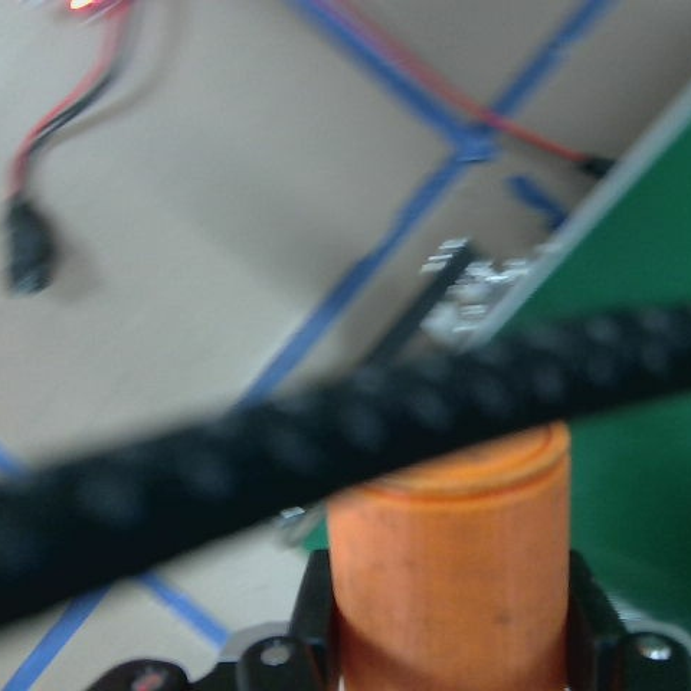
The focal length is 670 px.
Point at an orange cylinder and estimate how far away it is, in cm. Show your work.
Location: (449, 550)
Endpoints: (331, 557), (567, 557)
Span in pixels = 567 - 331 = 236 px
Real span ~ 4.2 cm
Depth = focal length * real span / span in pixels = 670 * 4.2 / 236 = 11.9 cm
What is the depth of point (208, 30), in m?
0.278
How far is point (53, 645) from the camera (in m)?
0.319
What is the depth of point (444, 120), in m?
0.278
